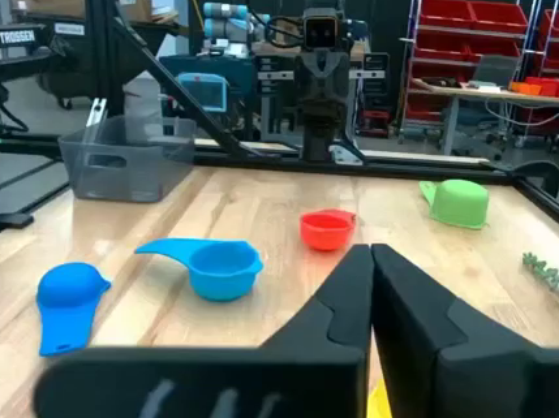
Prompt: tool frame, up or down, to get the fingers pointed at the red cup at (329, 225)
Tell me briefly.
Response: Move down.

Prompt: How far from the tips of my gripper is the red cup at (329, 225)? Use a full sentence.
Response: The Euclidean distance from the gripper fingertips to the red cup at (329, 225) is 39.3 centimeters.

